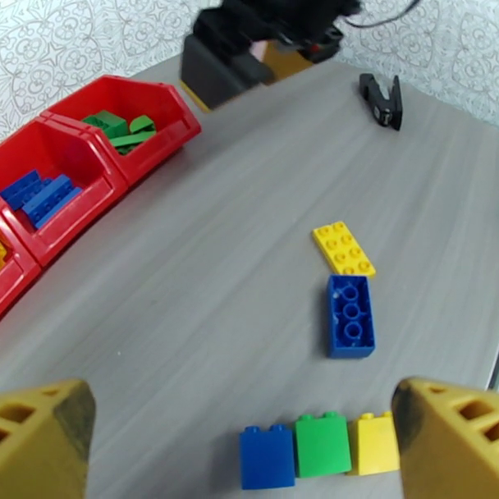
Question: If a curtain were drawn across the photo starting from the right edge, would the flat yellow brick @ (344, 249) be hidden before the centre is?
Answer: Yes.

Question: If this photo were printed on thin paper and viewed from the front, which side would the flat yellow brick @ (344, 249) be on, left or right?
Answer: Right.

